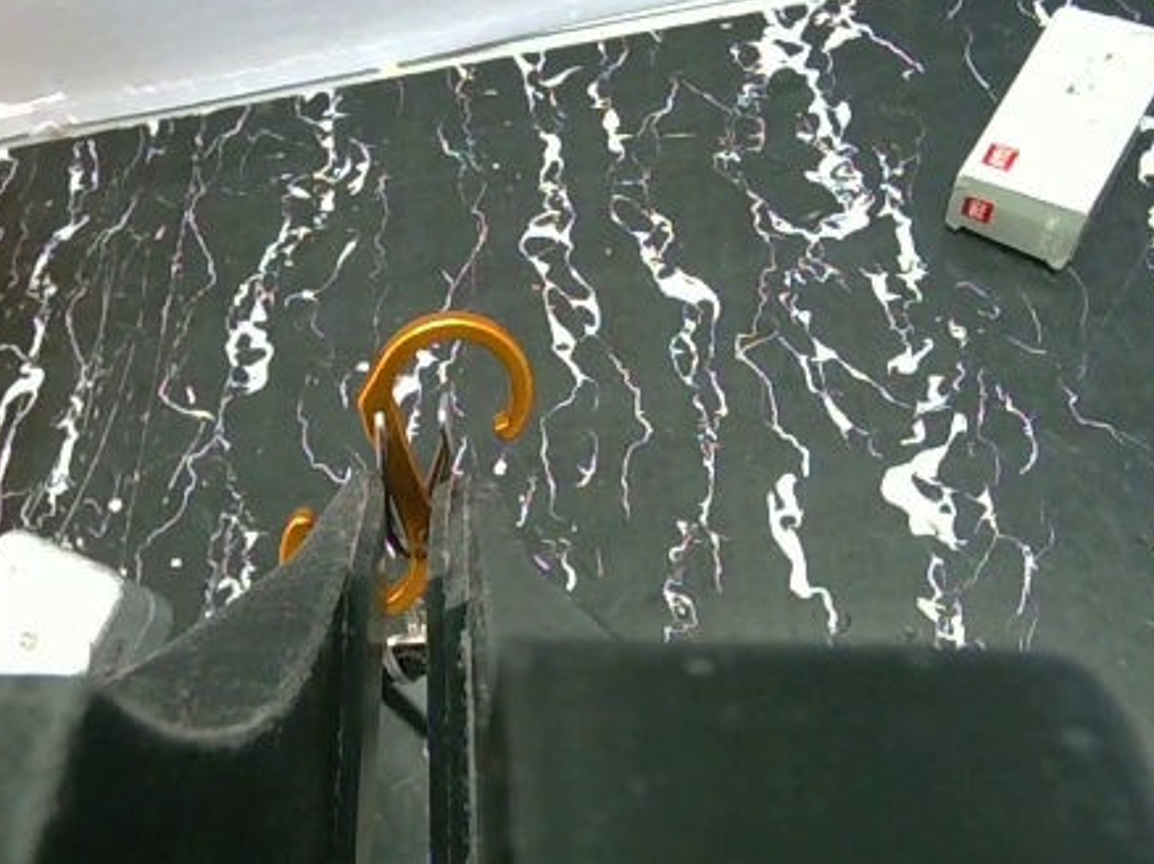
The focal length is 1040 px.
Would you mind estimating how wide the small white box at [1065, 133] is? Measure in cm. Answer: approx. 5.3 centimeters
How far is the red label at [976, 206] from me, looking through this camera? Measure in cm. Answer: approx. 45.0 centimeters
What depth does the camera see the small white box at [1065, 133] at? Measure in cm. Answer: approx. 43.9 centimeters
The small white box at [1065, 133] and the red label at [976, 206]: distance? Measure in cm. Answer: approx. 4.6 centimeters
